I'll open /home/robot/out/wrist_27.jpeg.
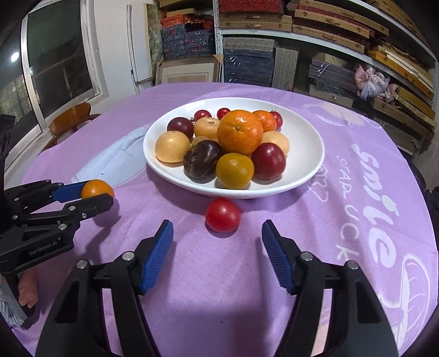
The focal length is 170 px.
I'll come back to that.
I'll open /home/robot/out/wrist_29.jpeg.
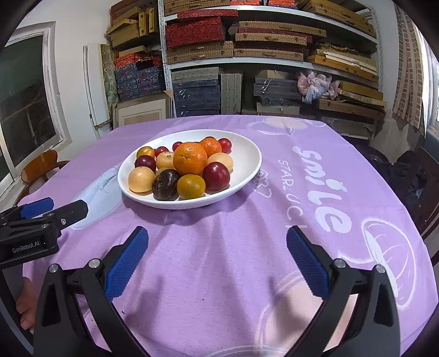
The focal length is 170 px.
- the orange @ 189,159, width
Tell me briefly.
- Best guess: 0.048 m.
